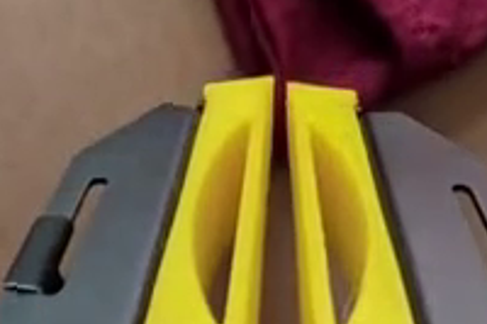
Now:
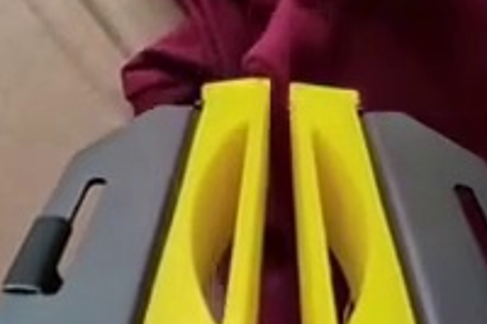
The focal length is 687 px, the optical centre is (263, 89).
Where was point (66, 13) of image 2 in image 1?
out of view
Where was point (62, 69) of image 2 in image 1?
out of view
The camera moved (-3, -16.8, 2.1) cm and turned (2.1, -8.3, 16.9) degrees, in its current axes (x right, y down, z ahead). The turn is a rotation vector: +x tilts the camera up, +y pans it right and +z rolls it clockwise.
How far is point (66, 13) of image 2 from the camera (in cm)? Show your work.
Same point in image 1: out of view, so can't triangulate
Estimated depth ≈ 31.1 cm
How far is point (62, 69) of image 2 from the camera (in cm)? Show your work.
Same point in image 1: out of view, so can't triangulate
Estimated depth ≈ 29.5 cm
